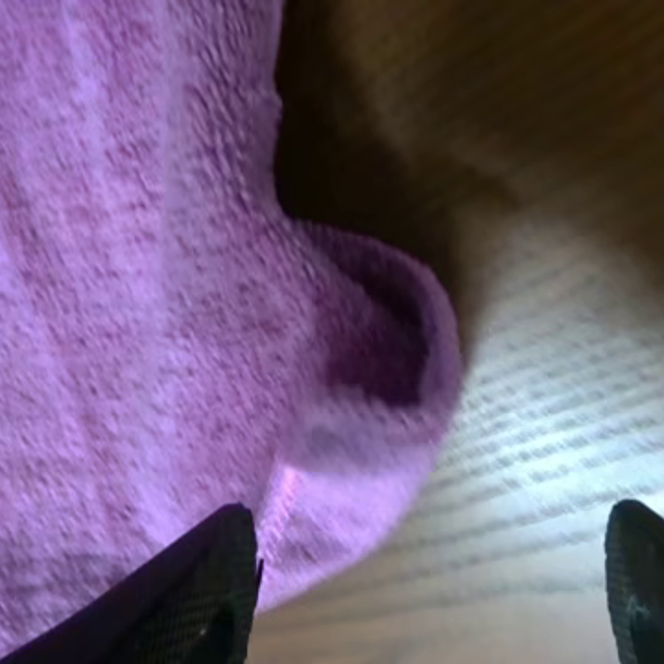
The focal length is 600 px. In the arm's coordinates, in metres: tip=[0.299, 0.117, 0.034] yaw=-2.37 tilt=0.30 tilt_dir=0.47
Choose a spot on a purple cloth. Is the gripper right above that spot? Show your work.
Purple cloth: at (141, 353)
Where the gripper would land: (482, 415)
Offset right in the image ≈ -0.069 m
Offset up in the image ≈ 0.017 m
Image right, in the arm's axes = (cos(yaw), sin(yaw)) = (cos(-2.37), sin(-2.37)) = (-0.717, -0.697)
Image up, in the arm's axes = (-sin(yaw), cos(yaw)) = (0.697, -0.717)
Move = offset right × image right + offset up × image up = -0.069 × (-0.717, -0.697) + 0.017 × (0.697, -0.717) = (0.061, 0.036) m
Target = tip + move = (0.299, 0.117) + (0.061, 0.036) = (0.360, 0.153) m
Length of the move = √(0.061² + 0.036²) = 0.071 m
Lined up (within 0.02 m)? 0.071 ≥ 0.02, so no
